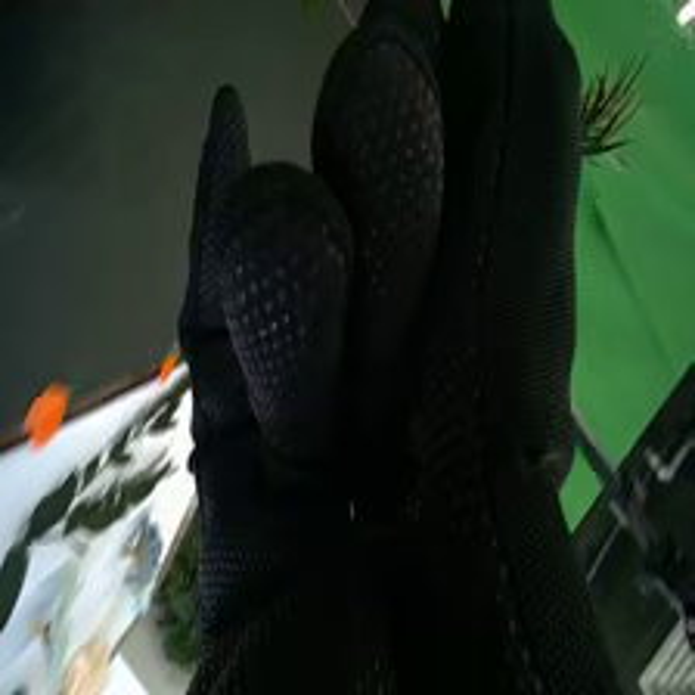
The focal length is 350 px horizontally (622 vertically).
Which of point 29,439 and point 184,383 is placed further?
point 184,383

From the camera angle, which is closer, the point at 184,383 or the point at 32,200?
the point at 32,200

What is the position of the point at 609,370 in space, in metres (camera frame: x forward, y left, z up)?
(1.137, -0.846, -0.048)

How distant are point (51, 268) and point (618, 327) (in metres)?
1.411

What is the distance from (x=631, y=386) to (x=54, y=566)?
4.697 feet

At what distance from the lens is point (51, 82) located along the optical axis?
0.311ft

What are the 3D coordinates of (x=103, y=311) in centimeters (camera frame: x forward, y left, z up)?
(14.4, 10.3, 0.8)

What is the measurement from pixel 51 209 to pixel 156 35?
0.149 ft

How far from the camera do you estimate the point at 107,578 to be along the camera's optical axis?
0.239m

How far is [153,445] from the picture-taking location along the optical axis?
22.3 centimetres

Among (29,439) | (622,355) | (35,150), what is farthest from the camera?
(622,355)

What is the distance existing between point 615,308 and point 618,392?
15.4cm

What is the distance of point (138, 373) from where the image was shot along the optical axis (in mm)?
180

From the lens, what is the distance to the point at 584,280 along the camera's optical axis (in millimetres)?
1142

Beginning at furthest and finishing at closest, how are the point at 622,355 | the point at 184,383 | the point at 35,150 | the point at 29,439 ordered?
the point at 622,355 → the point at 184,383 → the point at 29,439 → the point at 35,150

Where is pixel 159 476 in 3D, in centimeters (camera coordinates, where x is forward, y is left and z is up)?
(24.9, 13.7, -5.3)

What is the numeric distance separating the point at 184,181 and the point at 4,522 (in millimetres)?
106

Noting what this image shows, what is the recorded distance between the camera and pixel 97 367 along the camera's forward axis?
0.503 feet

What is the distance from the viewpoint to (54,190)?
0.107 m

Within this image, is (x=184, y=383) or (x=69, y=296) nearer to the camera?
(x=69, y=296)

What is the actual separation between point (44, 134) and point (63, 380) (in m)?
0.064

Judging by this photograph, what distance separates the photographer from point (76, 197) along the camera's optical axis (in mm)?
114

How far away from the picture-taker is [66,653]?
23.0cm
